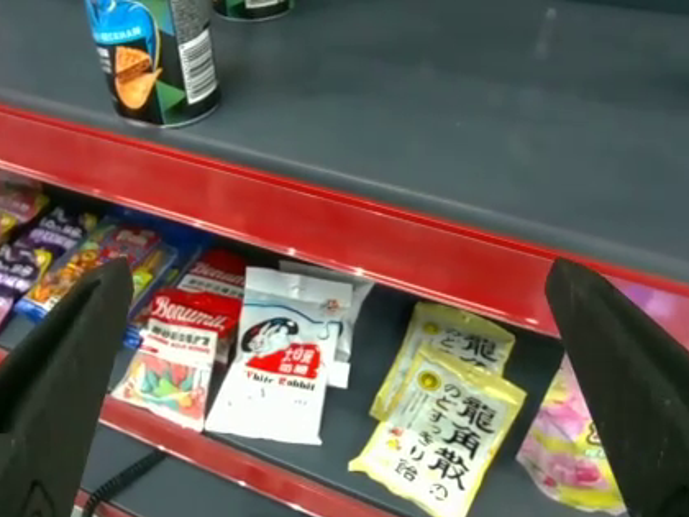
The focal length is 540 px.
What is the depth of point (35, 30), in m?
0.435
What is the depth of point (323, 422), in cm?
64.7
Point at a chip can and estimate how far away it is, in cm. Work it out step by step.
Position in the image: (153, 41)
Endpoints: (100, 66), (211, 55)
Apparent size = √((211 - 100)² + (66 - 55)²) = 112 px
True size ≈ 5.9 cm
Distance = focal length × true size / apparent size = 540 × 5.9 / 112 = 28.4 cm
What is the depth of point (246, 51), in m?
0.377
